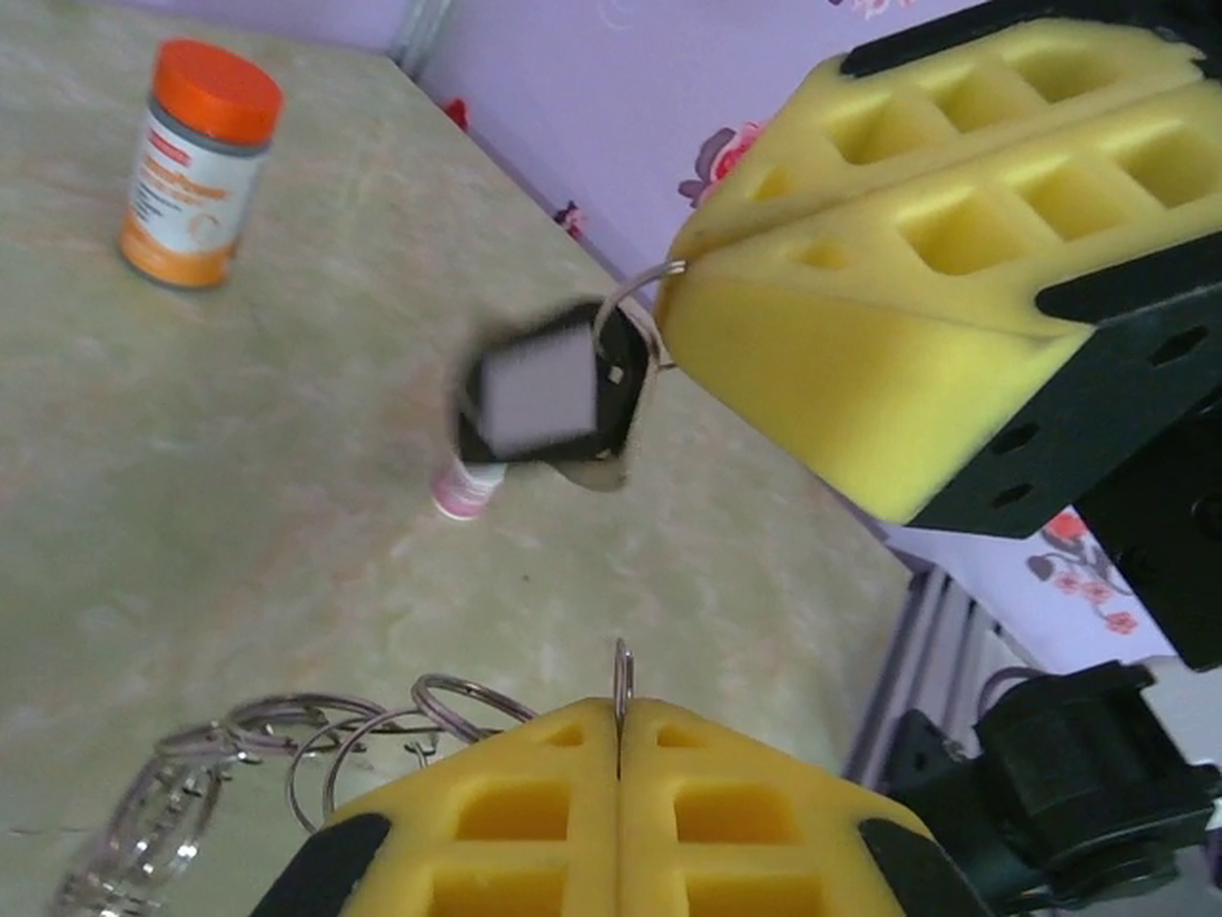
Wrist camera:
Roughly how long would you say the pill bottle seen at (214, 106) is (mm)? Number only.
113
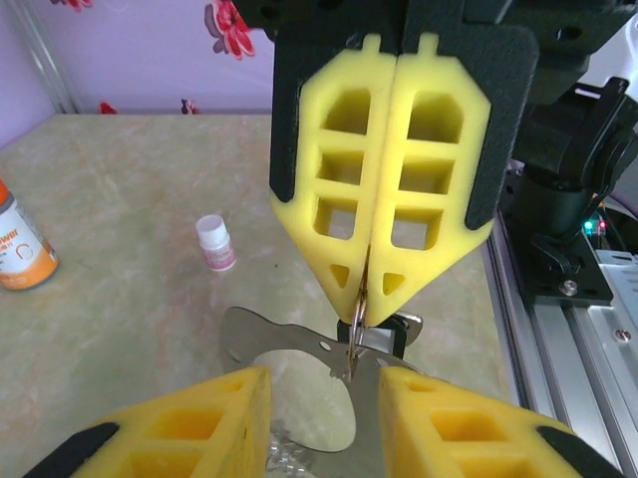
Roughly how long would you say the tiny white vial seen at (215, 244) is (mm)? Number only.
57
